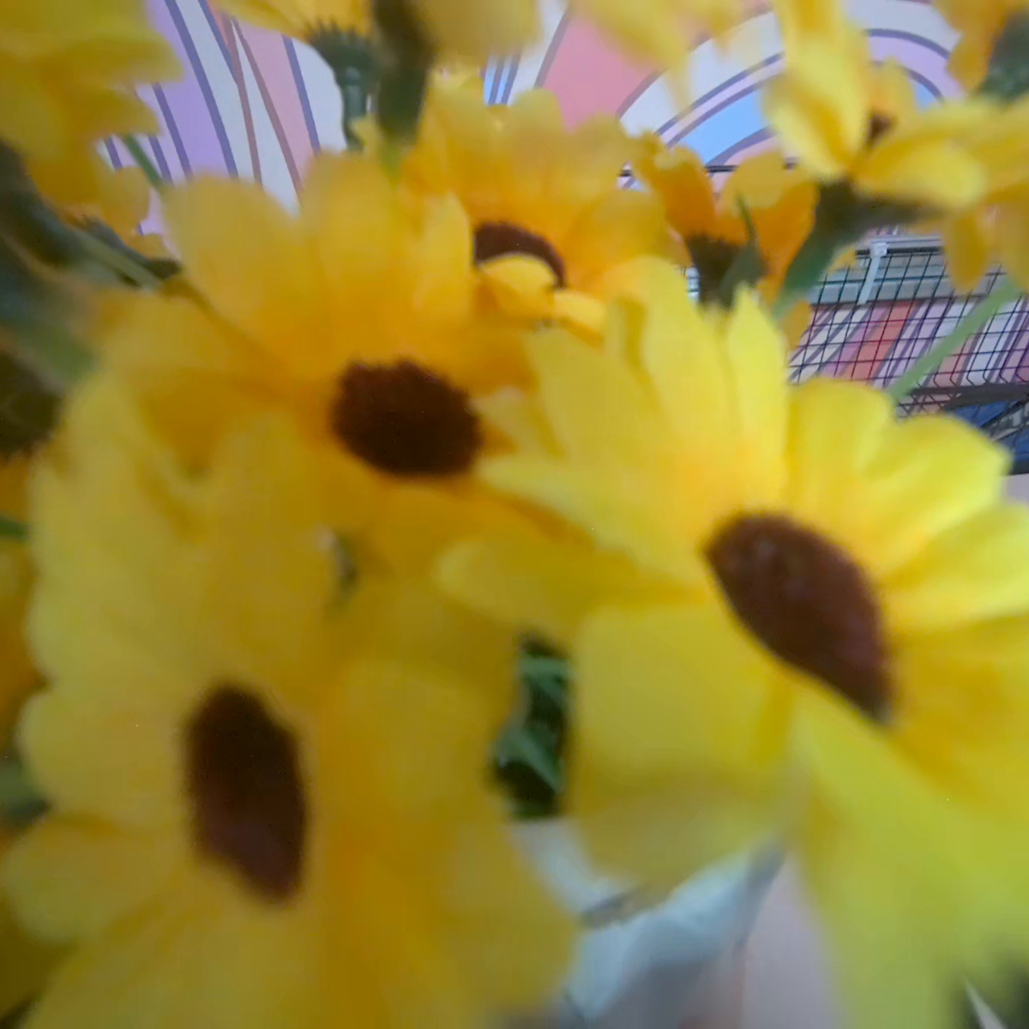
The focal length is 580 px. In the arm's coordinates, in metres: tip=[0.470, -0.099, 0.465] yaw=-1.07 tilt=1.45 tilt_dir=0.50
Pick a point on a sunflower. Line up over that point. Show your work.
Sunflower: pixel (272, 866)
Where the gripper would land: (567, 975)
Gap right in the picture ≈ -0.032 m
Gap up in the picture ≈ -0.020 m (measured parallel to the ground, though from here the point appears above the landing spot)
Picture right, in the arm's axes = (cos(yaw), sin(yaw)) = (cos(-1.07), sin(-1.07)) = (0.480, -0.877)
Picture up, in the arm's axes = (-sin(yaw), cos(yaw)) = (0.877, 0.480)
Move = gap right · picture right + gap up · picture up = -0.032 · (0.480, -0.877) + (-0.020) · (0.877, 0.480) = (-0.033, 0.018) m
Goal = tip + move = (0.470, -0.099) + (-0.033, 0.018) = (0.437, -0.081) m
Distance to move = √((-0.033)² + 0.018²) = 0.038 m
Lined up before the move (within 0.02 m)? 0.038 ≥ 0.02, so no
